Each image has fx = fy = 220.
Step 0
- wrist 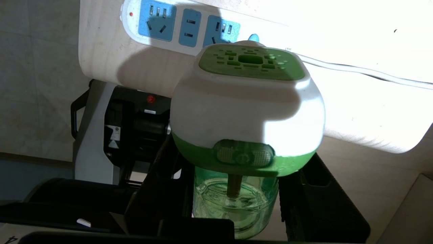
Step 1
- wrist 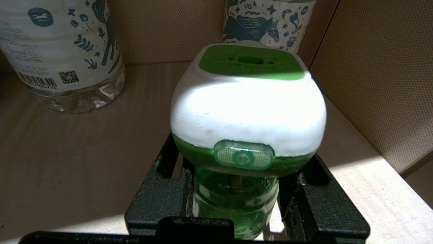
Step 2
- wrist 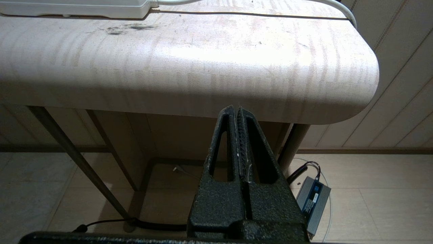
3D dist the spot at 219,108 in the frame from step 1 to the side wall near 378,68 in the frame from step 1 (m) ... 0.152
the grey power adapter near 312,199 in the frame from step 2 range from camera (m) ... 0.802
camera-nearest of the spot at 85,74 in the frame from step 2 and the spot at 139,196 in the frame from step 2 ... spot at 85,74 in the frame from step 2
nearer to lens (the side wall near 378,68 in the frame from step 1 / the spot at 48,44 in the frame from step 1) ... spot at 48,44 in the frame from step 1
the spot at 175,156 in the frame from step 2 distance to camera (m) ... 0.899
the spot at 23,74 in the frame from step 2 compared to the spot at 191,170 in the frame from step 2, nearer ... spot at 23,74 in the frame from step 2
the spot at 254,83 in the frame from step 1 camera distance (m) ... 0.068
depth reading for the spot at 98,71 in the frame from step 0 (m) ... 0.261
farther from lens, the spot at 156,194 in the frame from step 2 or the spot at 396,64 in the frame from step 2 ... spot at 156,194 in the frame from step 2
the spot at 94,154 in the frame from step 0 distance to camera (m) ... 0.867
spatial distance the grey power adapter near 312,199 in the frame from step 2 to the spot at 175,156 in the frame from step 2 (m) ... 0.560
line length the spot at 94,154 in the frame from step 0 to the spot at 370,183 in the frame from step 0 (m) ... 1.402
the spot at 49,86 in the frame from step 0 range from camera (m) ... 1.000
